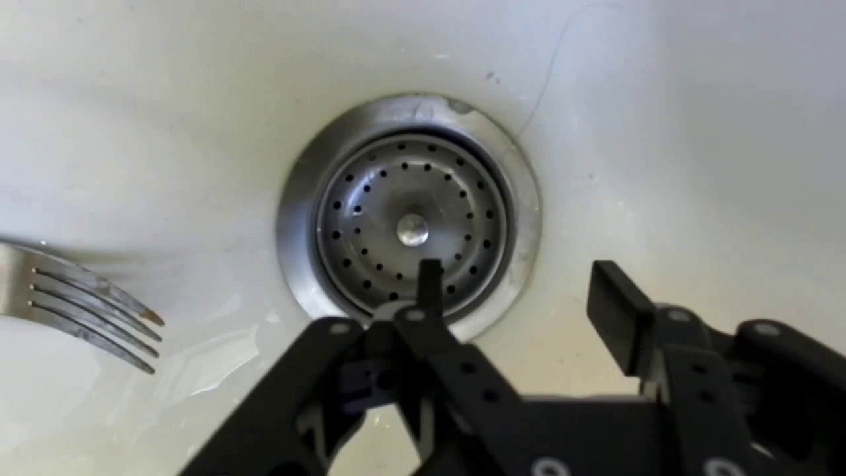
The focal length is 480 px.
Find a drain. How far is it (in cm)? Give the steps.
Location: (410, 187)
Endpoints: (283, 193), (539, 230)
Apparent span = √((539 - 283)² + (230 - 193)²) = 259 px
Physical span ≈ 10.8 cm
Distance = focal length · physical span / apparent span = 480 · 10.8 / 259 = 20.0 cm
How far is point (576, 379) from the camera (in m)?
0.23
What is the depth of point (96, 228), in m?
0.17
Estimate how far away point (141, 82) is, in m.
0.16
